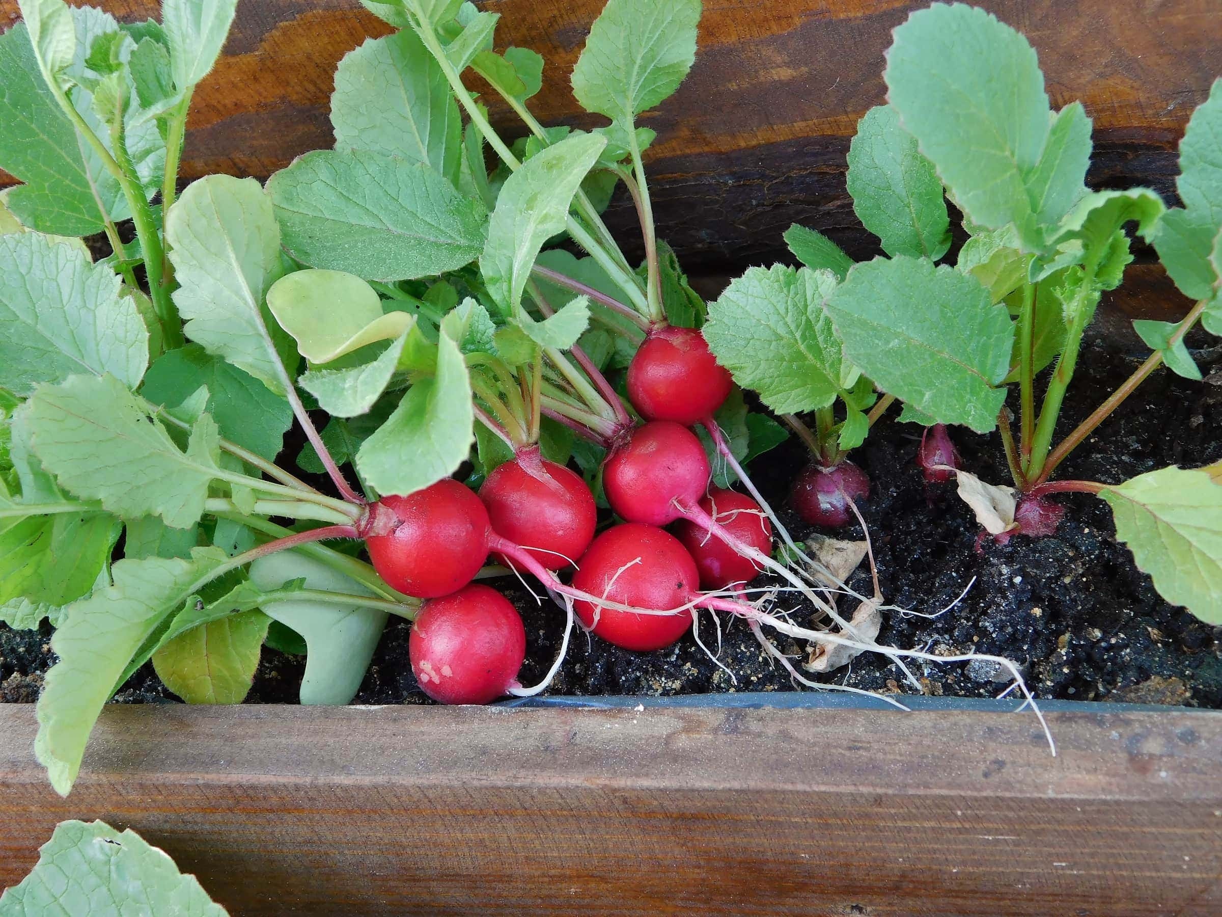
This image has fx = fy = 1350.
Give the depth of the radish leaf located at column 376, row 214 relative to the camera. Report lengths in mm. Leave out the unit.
314
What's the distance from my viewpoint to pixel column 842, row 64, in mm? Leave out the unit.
343
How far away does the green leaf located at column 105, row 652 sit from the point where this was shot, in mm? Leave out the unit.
272
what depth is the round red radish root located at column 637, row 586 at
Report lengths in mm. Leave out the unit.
309
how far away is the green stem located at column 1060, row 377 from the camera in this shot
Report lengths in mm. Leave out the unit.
300
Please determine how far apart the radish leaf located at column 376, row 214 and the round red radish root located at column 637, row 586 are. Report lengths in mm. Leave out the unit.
106
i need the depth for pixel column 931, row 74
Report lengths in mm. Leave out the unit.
253
